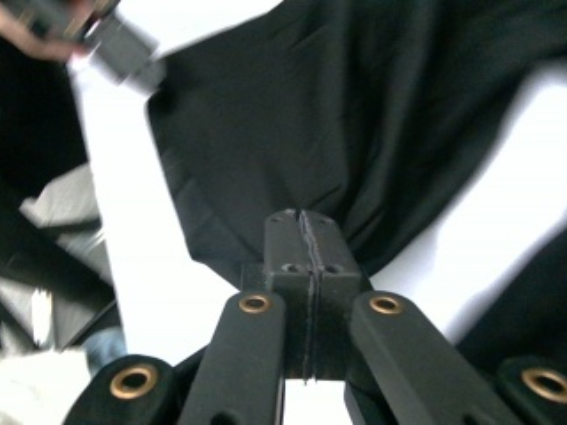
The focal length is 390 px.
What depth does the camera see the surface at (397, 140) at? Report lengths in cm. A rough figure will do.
17 cm
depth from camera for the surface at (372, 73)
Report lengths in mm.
193 mm
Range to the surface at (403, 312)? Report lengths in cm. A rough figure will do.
7 cm
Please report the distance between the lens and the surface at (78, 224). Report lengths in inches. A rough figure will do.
53 in
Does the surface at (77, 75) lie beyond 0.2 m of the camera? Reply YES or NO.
YES
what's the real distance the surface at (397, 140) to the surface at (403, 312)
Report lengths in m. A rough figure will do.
0.12 m
